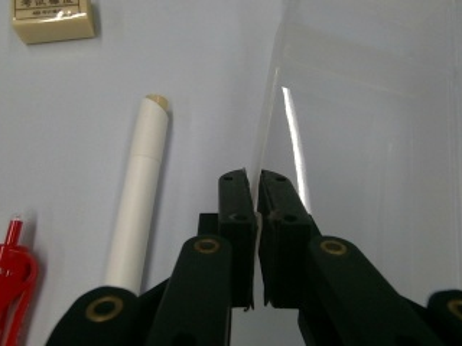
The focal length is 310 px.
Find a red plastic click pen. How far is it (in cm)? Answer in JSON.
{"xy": [7, 284], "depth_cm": 10.6}
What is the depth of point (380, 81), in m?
0.154
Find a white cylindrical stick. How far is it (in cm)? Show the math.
Position in the image: (134, 212)
Endpoints: (122, 191), (155, 196)
Apparent span = sqrt((155 - 122)^2 + (196 - 191)^2) = 33 px
True span: about 1.3 cm
Depth = focal length * true span / apparent span = 310 * 1.3 / 33 = 12.2 cm
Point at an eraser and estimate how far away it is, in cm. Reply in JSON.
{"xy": [49, 20], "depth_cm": 13.7}
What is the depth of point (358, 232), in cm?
11.7
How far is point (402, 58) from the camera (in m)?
0.162
